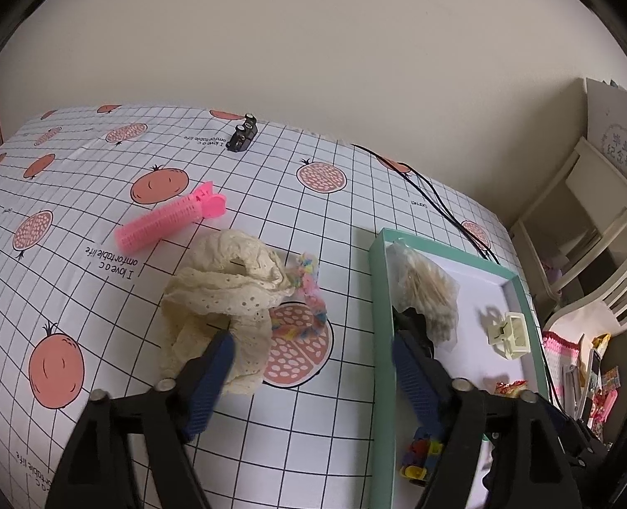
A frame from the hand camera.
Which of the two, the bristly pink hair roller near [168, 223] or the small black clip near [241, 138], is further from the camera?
small black clip
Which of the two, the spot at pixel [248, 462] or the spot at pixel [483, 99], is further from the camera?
spot at pixel [483, 99]
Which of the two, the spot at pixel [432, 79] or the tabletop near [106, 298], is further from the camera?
spot at pixel [432, 79]
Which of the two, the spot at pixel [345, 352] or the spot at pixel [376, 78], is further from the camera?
spot at pixel [376, 78]
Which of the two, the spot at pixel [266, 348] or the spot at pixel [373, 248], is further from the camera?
spot at pixel [373, 248]
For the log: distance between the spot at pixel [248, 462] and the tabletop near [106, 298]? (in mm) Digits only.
164
